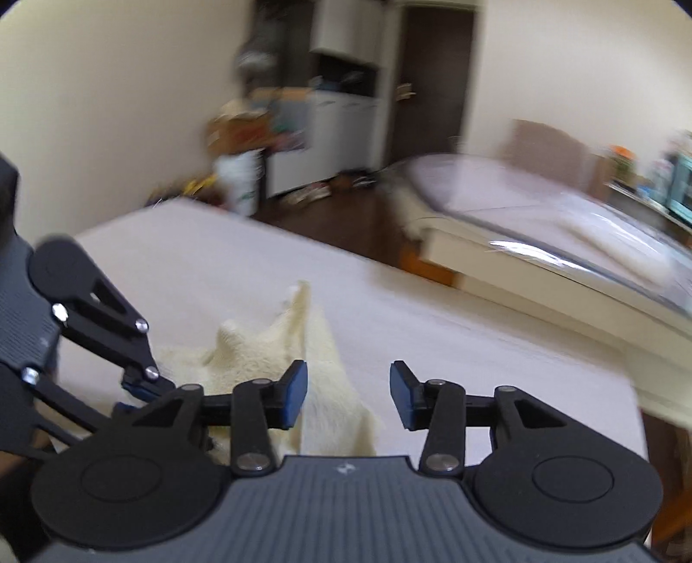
1. Compute the depth of the surface at (470, 123) in camera coordinates. [m] No need to be exact.
About 1.5 metres
2. How much farther into the scene does the surface at (225, 45) lie than the surface at (249, 234) in m? No need to be exact.
About 1.2 metres
3. What distance is the surface at (386, 122) from the camera at in m? No need to be exact.
About 3.1 metres
4. how far is the surface at (160, 177) from the surface at (470, 123) in real life
[m] No need to be exact.
About 1.9 metres
5. Please tell me whether the surface at (267, 71) or the surface at (160, 177) is farther from the camera.
The surface at (267, 71)
6. Could you estimate how far the surface at (306, 52) is from the camera in m? No need to be exact.
About 2.0 metres
